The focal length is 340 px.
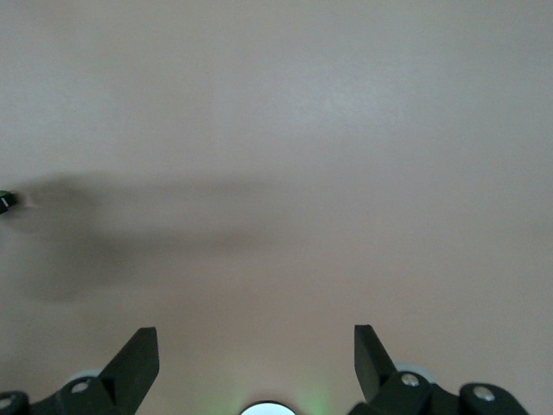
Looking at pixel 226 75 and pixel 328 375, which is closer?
pixel 226 75

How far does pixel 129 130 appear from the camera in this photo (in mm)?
594

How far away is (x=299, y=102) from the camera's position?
0.583 metres

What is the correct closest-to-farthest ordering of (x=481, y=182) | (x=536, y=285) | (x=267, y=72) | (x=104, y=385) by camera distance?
1. (x=104, y=385)
2. (x=267, y=72)
3. (x=481, y=182)
4. (x=536, y=285)

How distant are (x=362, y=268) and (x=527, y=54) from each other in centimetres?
46.7

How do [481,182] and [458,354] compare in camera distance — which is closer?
[481,182]

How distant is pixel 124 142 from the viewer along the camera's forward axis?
23.58 inches

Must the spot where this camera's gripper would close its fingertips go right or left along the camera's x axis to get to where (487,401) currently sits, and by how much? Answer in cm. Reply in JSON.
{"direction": "right", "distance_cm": 6.8}

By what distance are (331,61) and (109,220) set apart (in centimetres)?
49.8

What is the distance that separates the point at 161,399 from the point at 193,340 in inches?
6.64

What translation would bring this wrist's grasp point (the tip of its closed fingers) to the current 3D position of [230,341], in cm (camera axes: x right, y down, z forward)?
(-9.0, 21.6, 52.7)

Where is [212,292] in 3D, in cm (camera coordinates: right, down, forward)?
(-13.1, 16.7, 66.5)

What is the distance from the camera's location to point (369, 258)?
0.648m

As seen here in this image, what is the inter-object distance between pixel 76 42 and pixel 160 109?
17.3cm

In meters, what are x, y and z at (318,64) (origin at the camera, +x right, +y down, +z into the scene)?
(0.068, -0.246, 0.568)

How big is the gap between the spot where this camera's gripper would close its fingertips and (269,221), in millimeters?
470

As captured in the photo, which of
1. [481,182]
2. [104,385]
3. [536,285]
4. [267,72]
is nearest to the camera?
[104,385]

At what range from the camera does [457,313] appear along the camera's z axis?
26.53 inches

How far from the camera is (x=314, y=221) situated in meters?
0.632

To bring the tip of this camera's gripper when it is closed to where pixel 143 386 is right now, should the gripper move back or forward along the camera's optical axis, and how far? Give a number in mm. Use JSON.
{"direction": "back", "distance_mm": 33}

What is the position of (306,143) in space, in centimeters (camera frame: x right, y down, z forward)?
(4.9, -11.6, 59.9)

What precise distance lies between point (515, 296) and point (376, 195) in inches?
14.09

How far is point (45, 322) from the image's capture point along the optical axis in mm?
681

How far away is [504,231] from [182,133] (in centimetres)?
62.9

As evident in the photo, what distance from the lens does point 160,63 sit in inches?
22.39

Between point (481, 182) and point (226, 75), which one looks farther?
point (481, 182)

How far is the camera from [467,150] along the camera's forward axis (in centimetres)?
60.0
